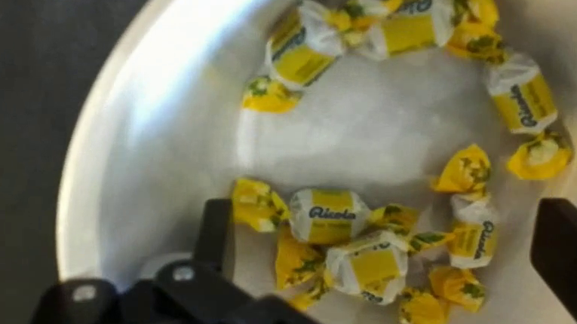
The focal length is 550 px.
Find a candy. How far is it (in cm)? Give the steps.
Position in the image: (415, 29)
Edges: (369, 29), (453, 10)
Size in pixels = √((453 - 369)² + (29 - 10)²) = 86 px
Real size ≈ 2.3 cm
Distance from the camera = focal length · real size / size in pixels = 550 · 2.3 / 86 = 14.7 cm
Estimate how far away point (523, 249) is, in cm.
18.0
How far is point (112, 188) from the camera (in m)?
0.121
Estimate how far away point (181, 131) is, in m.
0.142
